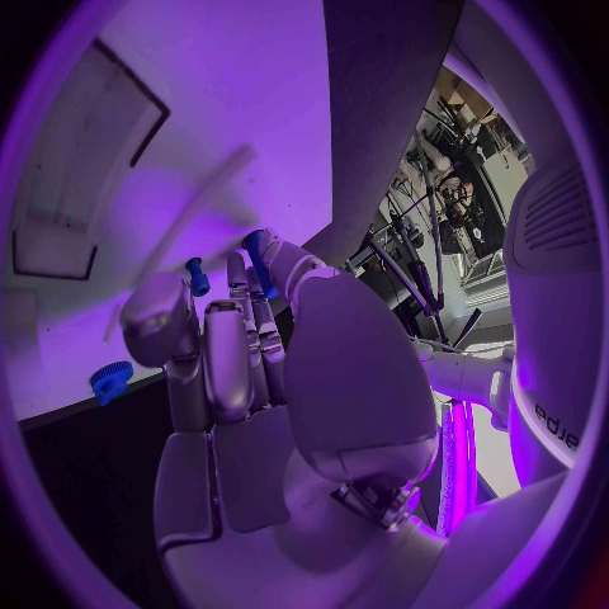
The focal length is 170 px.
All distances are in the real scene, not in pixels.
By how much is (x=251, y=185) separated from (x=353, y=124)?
0.286 feet

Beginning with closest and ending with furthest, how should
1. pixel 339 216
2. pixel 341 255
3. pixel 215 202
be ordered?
pixel 215 202 → pixel 339 216 → pixel 341 255

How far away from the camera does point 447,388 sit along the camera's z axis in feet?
1.012

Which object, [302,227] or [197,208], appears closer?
[197,208]

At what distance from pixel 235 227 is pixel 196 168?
51 mm

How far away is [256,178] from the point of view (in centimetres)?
9.2

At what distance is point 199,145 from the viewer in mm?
56

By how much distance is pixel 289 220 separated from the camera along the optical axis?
0.527 ft

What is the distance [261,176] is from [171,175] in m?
0.054

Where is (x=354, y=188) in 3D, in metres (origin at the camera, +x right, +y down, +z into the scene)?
(0.068, -0.115, 0.189)

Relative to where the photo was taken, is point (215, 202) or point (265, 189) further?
point (265, 189)

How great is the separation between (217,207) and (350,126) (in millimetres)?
107

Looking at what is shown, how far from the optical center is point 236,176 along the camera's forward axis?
0.081 m

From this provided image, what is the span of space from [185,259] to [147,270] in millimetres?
28

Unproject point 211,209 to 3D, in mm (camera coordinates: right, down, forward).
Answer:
(-51, -43, 86)

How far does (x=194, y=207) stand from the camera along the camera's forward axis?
7.8 centimetres

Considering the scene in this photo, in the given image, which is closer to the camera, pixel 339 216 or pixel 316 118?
pixel 316 118

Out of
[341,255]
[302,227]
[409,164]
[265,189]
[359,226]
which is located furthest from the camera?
[409,164]

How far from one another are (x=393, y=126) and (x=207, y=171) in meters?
0.170

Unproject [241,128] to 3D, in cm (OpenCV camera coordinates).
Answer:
(-2.8, -6.7, 6.3)

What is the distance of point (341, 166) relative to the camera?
139 millimetres

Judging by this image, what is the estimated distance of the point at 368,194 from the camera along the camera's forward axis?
228 millimetres

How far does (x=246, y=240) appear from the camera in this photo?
5.10 inches
